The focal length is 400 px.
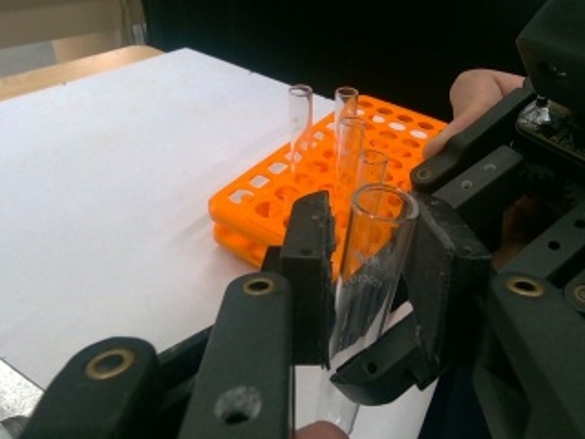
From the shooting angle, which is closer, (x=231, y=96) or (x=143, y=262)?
(x=143, y=262)

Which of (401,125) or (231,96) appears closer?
(401,125)

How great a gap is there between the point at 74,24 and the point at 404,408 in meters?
1.852

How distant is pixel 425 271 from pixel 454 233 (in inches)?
0.40

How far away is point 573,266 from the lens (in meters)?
0.101

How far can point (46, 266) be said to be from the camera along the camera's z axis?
27.7 cm

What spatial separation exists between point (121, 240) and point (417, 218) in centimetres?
26.4

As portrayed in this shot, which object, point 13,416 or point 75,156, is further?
point 75,156

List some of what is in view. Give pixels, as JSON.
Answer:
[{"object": "clear glass test tube", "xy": [370, 266]}]

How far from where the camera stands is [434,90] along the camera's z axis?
984 mm

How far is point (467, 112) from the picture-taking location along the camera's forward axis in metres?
0.148

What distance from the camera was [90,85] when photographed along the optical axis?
492mm

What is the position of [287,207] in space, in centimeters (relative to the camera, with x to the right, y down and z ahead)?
(-0.2, -0.8, 26.8)

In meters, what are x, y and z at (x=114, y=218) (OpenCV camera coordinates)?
(-0.137, -0.001, 0.317)

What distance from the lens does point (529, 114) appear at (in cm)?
12.4

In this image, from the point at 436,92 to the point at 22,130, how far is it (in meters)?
0.888

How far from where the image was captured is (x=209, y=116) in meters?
0.458

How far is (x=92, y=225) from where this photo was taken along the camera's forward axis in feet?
1.016
